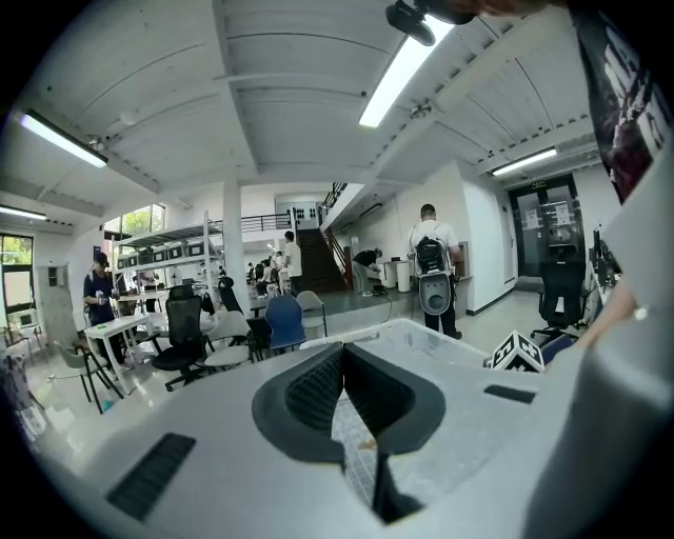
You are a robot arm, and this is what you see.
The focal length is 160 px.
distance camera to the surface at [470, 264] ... 224.8 centimeters.
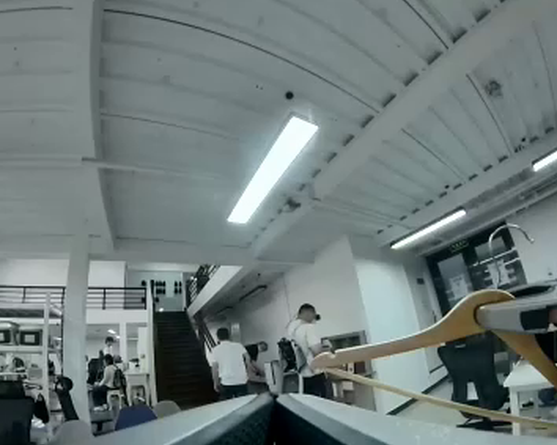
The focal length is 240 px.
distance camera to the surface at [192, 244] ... 327.8 centimeters.
